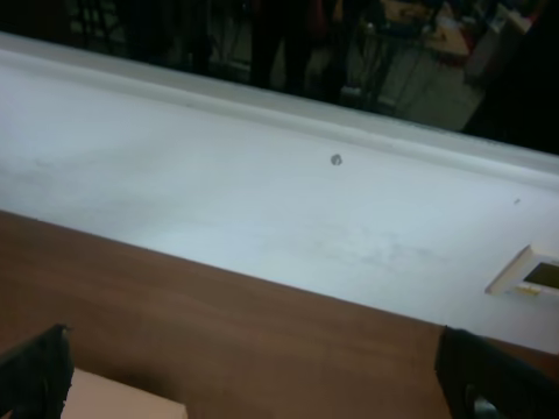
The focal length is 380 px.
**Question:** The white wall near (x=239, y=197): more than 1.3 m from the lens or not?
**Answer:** No

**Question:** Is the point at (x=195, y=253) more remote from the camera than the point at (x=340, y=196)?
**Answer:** Yes

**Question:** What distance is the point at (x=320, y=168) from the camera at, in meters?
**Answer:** 0.607

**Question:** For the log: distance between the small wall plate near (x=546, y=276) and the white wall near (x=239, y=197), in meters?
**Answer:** 0.548

